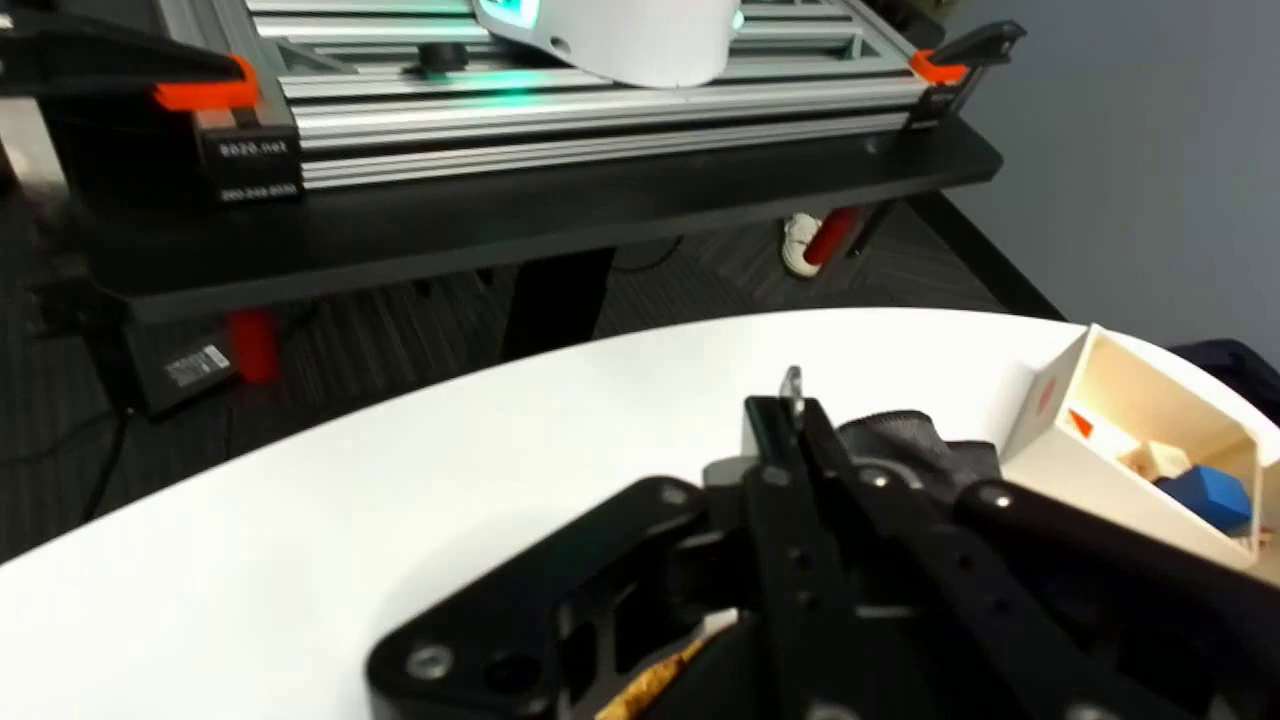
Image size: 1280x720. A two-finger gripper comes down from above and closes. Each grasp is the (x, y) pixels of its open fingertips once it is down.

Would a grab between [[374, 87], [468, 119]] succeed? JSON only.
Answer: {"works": false, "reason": "misses"}

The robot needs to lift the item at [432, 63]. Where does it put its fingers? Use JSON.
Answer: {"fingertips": [[396, 64], [486, 94]]}

